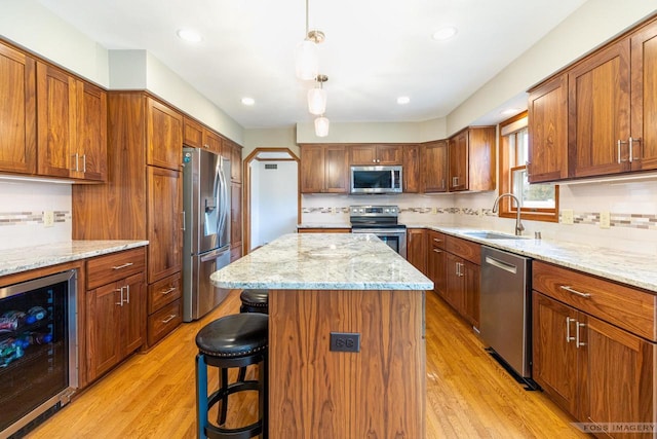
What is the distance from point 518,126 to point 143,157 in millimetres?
3573

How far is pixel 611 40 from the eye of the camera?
1753 mm

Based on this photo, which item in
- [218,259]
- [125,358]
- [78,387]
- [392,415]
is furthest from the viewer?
[218,259]

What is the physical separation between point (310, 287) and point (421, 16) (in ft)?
6.49

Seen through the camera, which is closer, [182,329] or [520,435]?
[520,435]

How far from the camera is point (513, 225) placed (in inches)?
126

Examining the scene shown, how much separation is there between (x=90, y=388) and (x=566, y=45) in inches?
152

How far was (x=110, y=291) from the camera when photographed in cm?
212

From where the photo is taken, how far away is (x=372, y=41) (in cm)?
239

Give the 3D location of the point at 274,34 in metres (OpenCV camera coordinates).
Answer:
(-0.40, -1.37, 2.30)

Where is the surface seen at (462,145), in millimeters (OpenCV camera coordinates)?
(1705, -941, 3951)

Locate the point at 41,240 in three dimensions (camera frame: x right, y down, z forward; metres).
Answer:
(-2.07, 0.15, 2.24)

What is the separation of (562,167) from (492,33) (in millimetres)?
1081

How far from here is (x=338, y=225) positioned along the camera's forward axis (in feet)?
15.3

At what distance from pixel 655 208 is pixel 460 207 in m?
2.82

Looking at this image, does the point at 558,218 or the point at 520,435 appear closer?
the point at 520,435

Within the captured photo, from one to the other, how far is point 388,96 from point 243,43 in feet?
5.86

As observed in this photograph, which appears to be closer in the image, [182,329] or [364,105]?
[182,329]

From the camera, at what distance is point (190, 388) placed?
2018 millimetres

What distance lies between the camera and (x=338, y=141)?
15.5 feet

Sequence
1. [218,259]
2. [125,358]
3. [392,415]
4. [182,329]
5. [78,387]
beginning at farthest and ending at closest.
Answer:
1. [218,259]
2. [182,329]
3. [125,358]
4. [78,387]
5. [392,415]

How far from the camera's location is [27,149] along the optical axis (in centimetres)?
190

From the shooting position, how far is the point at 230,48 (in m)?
2.50
